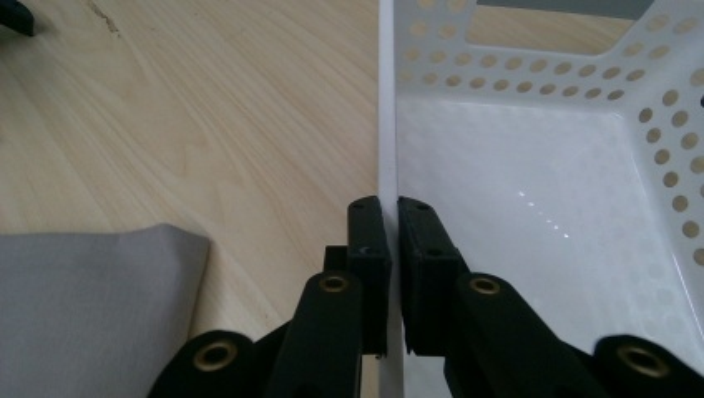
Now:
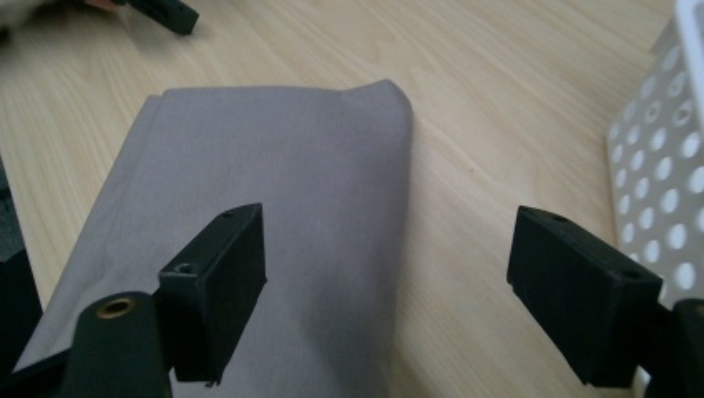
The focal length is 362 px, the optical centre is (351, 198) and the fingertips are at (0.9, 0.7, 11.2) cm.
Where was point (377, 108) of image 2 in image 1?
[150, 262]
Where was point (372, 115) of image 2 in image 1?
[143, 273]
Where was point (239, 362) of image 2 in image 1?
out of view
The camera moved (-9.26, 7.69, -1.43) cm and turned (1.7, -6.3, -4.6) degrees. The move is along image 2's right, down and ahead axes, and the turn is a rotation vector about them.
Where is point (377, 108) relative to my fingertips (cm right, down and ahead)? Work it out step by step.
In image 1: (150, 262)
Lens distortion: small
Corrected for the turn = (150, 262) rotated by (-1.7, 6.3, 4.6) degrees = (194, 255)
Shift in x = 194 − 377 = -183 px
Pixels from centre = 194 − 351 = -157 px
Depth = (focal length × move right − pixels from centre × move ahead) ÷ shift = (362 × (-9.26) − (-157) × (-1.43)) ÷ (-183) = (-3352.12 − 224.51) ÷ (-183) = -3576.63 ÷ (-183) = 19.5 cm
Right of the camera = (x − centre x) × depth ÷ focal length = (377 − 351) × 19.5 ÷ 362 = 1.4 cm
Down from the camera = (y − centre y) × depth ÷ focal length = (108 − 198) × 19.5 ÷ 362 = -4.8 cm
Offset = (right, down, depth) − fingertips = (1.4, -4.8, 19.5) − (0.9, 0.7, 11.2) = (0.5, -5.5, 8.3) cm
Would the fingertips close on that exact spot? no
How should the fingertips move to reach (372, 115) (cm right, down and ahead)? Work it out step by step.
In image 1: (143, 273)
Lens distortion: small
Corrected for the turn = (143, 273) rotated by (-1.7, 6.3, 4.6) degrees = (187, 265)
Shift in x = 187 − 372 = -185 px
Pixels from centre = 187 − 351 = -164 px
Depth = (focal length × move right − pixels from centre × move ahead) ÷ shift = (362 × (-9.26) − (-164) × (-1.43)) ÷ (-185) = (-3352.12 − 234.52) ÷ (-185) = -3586.64 ÷ (-185) = 19.4 cm
Right of the camera = (x − centre x) × depth ÷ focal length = (372 − 351) × 19.4 ÷ 362 = 1.1 cm
Down from the camera = (y − centre y) × depth ÷ focal length = (115 − 198) × 19.4 ÷ 362 = -4.4 cm
Offset = (right, down, depth) − fingertips = (1.1, -4.4, 19.4) − (0.9, 0.7, 11.2) = (0.2, -5.1, 8.2) cm
Would the fingertips close on that exact spot? no
